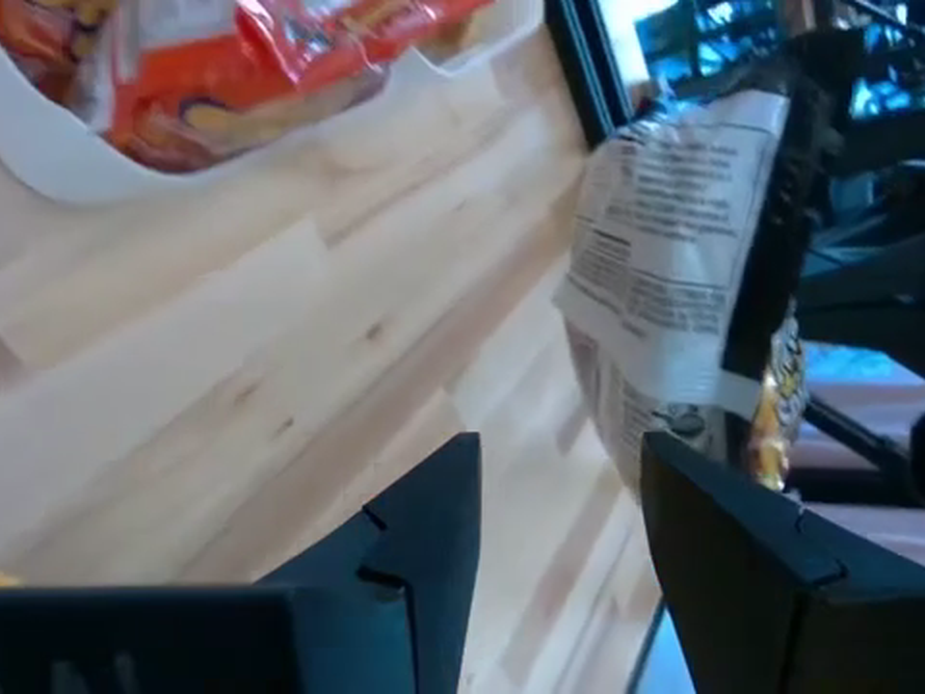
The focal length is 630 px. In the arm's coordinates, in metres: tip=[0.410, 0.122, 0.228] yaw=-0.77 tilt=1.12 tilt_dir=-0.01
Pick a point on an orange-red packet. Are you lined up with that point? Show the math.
Orange-red packet: at (45, 29)
Where the gripper would land if it went straight down: (34, 508)
Offset right in the picture ≈ -0.053 m
Offset up in the picture ≈ 0.131 m
Picture right, in the arm's axes = (cos(yaw), sin(yaw)) = (cos(-0.77), sin(-0.77)) = (0.718, -0.696)
Picture up, in the arm's axes = (-sin(yaw), cos(yaw)) = (0.696, 0.718)
Move = offset right * picture right + offset up * picture up = -0.053 * (0.718, -0.696) + 0.131 * (0.696, 0.718) = (0.053, 0.131) m
New position = tip + move = (0.410, 0.122) + (0.053, 0.131) = (0.463, 0.253) m
Length of the move = sqrt(0.053^2 + 0.131^2) = 0.141 m
Lined up (within 0.02 m)? 0.141 >= 0.02, so no
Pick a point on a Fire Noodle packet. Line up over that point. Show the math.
Fire Noodle packet: at (692, 232)
Where the gripper would land if it went straight down: (34, 508)
Offset right in the picture ≈ 0.014 m
Offset up in the picture ≈ 0.044 m
Picture right, in the arm's axes = (cos(yaw), sin(yaw)) = (cos(-0.77), sin(-0.77)) = (0.718, -0.696)
Picture up, in the arm's axes = (-sin(yaw), cos(yaw)) = (0.696, 0.718)
Move = offset right * picture right + offset up * picture up = 0.014 * (0.718, -0.696) + 0.044 * (0.696, 0.718) = (0.041, 0.022) m
New position = tip + move = (0.410, 0.122) + (0.041, 0.022) = (0.451, 0.144) m
Length of the move = sqrt(0.041^2 + 0.022^2) = 0.047 m
Lined up to begin with (within 0.02 m)? 0.047 >= 0.02, so no
